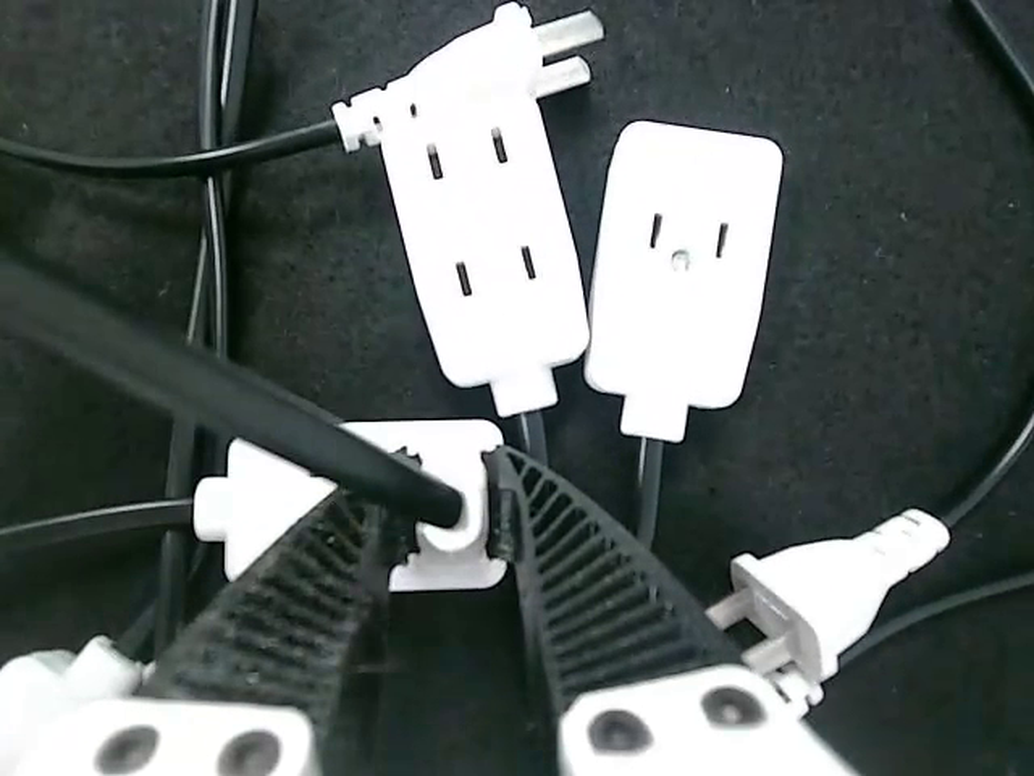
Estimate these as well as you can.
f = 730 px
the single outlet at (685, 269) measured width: 2.9 centimeters
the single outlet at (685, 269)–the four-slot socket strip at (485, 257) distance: 3.6 centimeters
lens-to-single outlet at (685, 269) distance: 13.0 centimeters
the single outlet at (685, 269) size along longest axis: 5.6 centimeters
